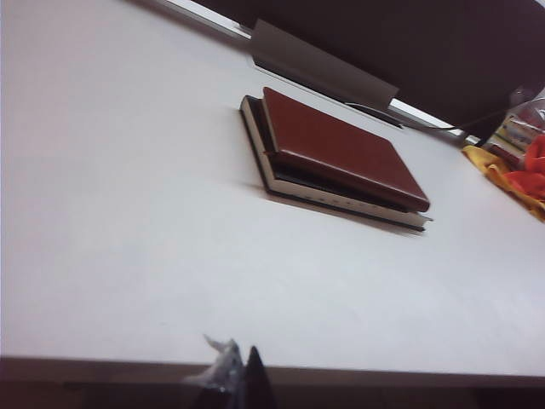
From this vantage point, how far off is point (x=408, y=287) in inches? Somewhere near 15.9 inches.
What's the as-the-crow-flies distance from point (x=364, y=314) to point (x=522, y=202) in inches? Approximately 28.9 inches.
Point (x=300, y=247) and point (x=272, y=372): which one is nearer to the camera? Point (x=272, y=372) is closer.
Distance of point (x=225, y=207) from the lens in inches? Looks like 14.0 inches.
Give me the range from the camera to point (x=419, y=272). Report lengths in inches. 17.3 inches or so.
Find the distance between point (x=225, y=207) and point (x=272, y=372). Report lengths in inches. The distance is about 6.1 inches.
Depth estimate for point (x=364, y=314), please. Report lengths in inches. The depth is 13.4 inches.
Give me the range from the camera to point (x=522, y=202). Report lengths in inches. Looks like 34.9 inches.
